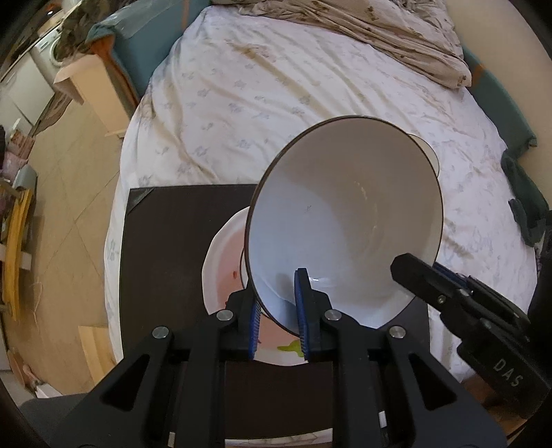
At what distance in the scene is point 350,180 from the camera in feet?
0.414

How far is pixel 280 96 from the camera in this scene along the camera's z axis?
384mm

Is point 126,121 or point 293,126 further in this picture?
point 126,121

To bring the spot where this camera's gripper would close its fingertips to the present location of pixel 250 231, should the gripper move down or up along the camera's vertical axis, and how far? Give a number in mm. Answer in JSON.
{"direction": "up", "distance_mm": 30}

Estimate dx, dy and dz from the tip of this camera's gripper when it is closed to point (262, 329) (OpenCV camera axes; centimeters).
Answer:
(-1.8, 9.2, 9.5)

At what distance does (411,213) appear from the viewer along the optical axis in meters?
0.121

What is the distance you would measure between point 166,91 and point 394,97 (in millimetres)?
555

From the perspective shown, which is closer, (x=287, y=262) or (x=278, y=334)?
(x=287, y=262)

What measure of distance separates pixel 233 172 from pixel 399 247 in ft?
0.857

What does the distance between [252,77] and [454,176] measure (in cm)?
52.6

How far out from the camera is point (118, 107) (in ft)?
1.806

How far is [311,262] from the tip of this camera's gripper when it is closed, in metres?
0.024

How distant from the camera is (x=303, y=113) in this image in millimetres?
377

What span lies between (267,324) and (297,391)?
0.119 metres

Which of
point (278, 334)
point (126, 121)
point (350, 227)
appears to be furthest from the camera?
point (126, 121)

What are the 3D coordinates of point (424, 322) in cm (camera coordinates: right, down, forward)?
(25.4, 17.5, 27.0)

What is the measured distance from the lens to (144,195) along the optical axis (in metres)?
0.285

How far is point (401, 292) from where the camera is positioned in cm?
12.6

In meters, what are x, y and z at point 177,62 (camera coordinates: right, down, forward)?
(-0.245, -0.391, 0.370)

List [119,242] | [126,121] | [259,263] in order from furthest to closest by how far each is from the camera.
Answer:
1. [126,121]
2. [119,242]
3. [259,263]

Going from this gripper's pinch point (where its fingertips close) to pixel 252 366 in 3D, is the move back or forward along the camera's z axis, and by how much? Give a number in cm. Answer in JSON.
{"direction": "forward", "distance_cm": 10.0}

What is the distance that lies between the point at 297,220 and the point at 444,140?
0.570 meters

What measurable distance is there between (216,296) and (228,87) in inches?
15.68

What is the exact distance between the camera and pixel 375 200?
13.1 centimetres

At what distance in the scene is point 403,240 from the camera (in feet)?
0.415

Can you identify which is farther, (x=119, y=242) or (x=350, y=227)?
(x=119, y=242)

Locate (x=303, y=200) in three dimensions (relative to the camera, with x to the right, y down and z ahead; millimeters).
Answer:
(15, -12, 122)
